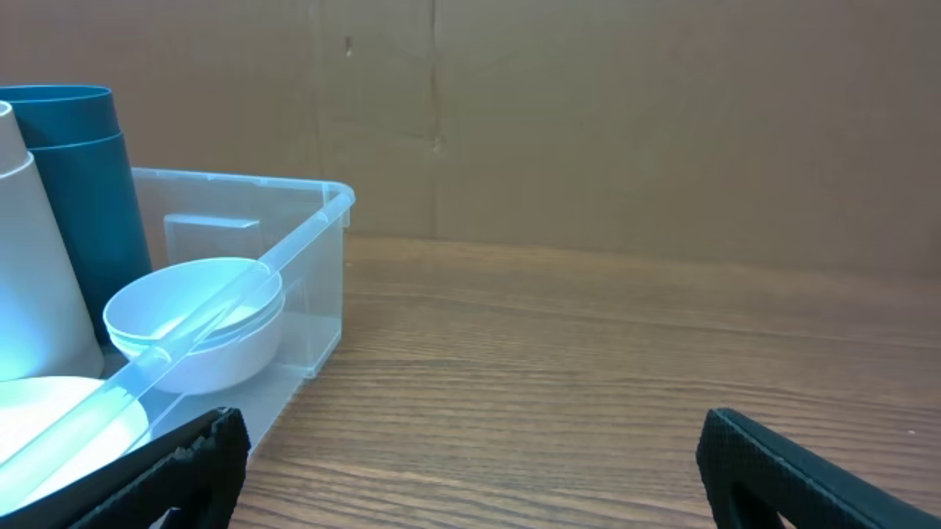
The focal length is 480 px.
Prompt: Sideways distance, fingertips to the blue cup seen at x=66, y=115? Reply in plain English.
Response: It's 27.9 cm to the left.

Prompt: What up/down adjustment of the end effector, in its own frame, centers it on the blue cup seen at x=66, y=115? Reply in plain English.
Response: I'd say 2.8 cm up.

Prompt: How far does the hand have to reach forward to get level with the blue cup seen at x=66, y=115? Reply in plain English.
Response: Something like 26.7 cm.

